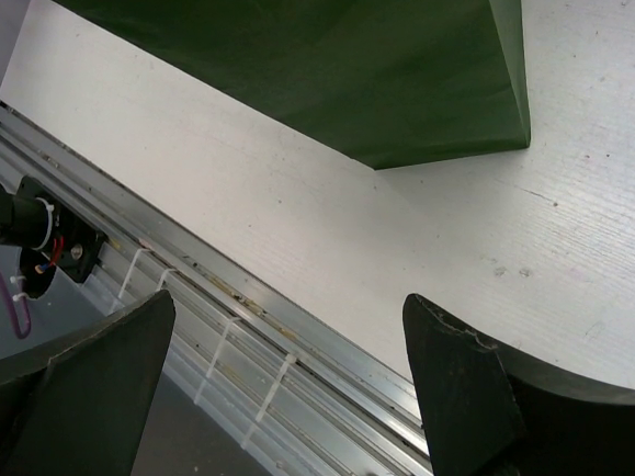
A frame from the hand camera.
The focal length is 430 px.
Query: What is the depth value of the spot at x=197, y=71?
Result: 17cm.
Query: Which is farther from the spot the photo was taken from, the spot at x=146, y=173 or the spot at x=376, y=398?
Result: The spot at x=146, y=173.
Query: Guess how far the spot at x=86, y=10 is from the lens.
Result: 12cm.
